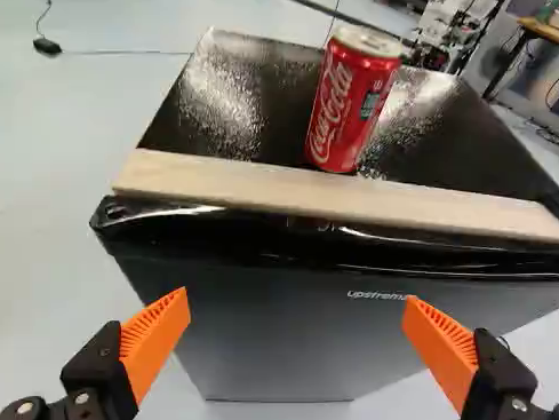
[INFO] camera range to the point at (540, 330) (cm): 106.1
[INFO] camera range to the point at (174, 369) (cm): 79.7
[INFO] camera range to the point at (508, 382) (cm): 9.4
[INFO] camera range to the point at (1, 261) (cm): 96.3
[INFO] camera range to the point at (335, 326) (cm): 31.1
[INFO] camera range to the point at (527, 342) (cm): 101.3
